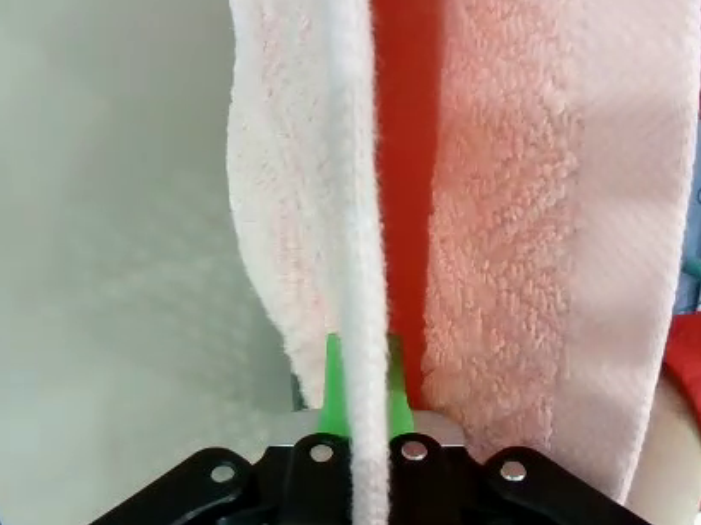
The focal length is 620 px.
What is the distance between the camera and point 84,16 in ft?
1.31

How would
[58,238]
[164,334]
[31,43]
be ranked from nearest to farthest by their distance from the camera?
1. [31,43]
2. [58,238]
3. [164,334]

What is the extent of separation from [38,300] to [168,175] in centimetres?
15.3

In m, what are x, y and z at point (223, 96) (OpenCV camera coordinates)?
(-0.096, -0.124, 0.446)

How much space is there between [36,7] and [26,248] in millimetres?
189

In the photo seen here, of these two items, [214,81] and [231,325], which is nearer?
[214,81]

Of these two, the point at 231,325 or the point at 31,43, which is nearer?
the point at 31,43

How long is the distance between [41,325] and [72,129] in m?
0.17

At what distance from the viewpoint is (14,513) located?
529mm

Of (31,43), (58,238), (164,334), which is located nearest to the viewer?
(31,43)

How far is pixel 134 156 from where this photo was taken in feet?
1.46

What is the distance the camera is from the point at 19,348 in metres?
0.47

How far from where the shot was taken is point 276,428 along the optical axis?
0.56 m

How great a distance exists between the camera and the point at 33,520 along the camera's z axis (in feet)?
1.76

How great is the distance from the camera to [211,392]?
529 mm

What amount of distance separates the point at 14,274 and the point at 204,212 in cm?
16.7

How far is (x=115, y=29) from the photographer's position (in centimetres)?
40.9

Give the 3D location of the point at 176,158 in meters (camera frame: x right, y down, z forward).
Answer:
(-0.132, -0.078, 0.453)

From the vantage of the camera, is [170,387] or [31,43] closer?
[31,43]

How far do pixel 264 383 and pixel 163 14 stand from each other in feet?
1.05

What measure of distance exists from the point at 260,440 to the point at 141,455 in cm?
11.4

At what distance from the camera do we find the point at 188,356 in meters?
0.51

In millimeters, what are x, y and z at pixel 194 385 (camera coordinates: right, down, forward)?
(-136, 109, 523)
